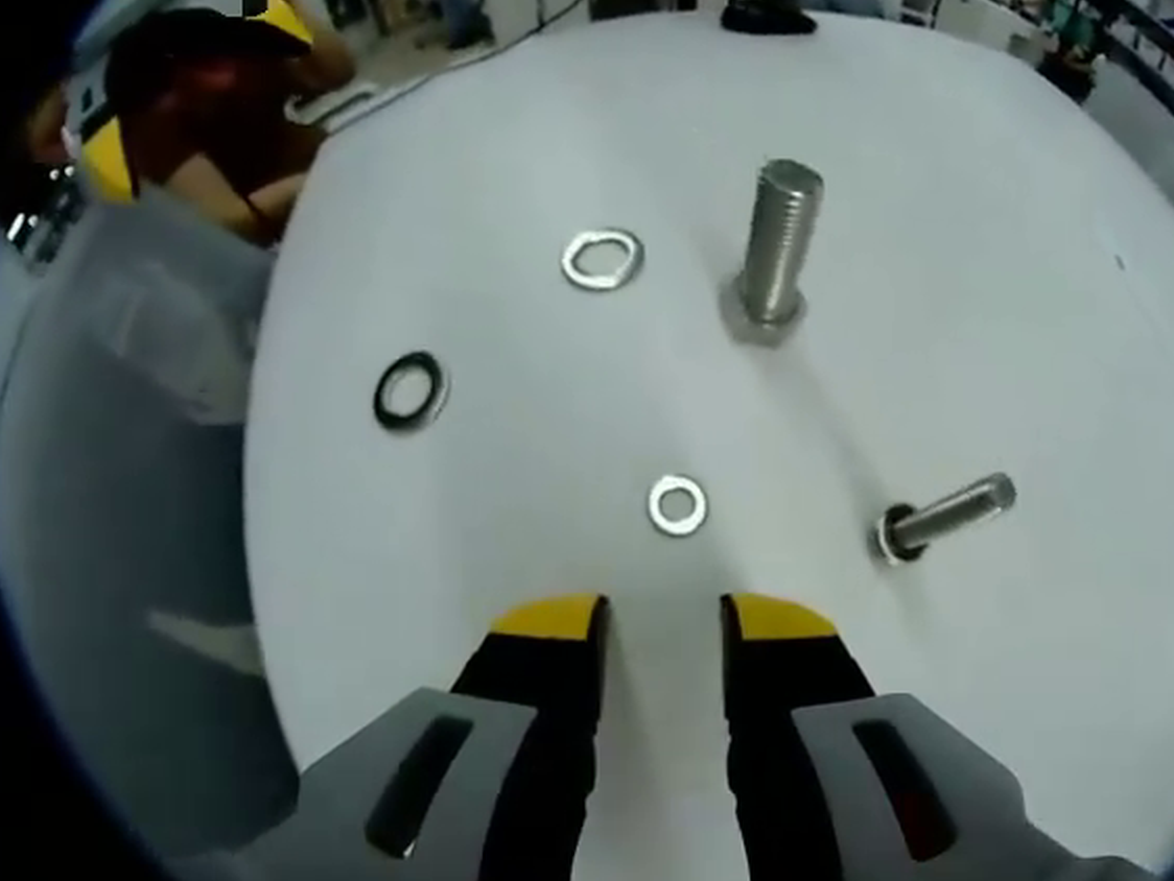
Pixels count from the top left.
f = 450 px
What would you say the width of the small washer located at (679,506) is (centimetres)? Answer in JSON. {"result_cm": 1.9}
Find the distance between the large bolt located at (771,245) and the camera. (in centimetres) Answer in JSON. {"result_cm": 12.4}
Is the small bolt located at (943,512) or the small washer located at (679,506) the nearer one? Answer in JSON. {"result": "small bolt"}
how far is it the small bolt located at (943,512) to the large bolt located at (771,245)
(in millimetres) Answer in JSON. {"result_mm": 91}
